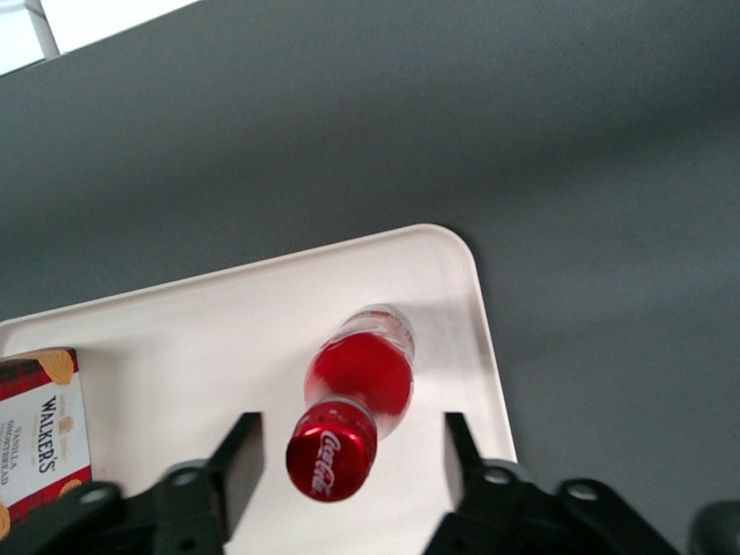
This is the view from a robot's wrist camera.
dist point (689,445) to point (161,404) (inches):
14.7
point (689,445) camera distance (inches):
11.8
point (183,438) depth (inches):
12.8
point (243,465) range from camera (inches):
4.9
point (257,123) distance from lens (inches):
12.4
estimated depth of point (127,228) (inches):
12.7
point (161,404) depth value (inches):
12.8
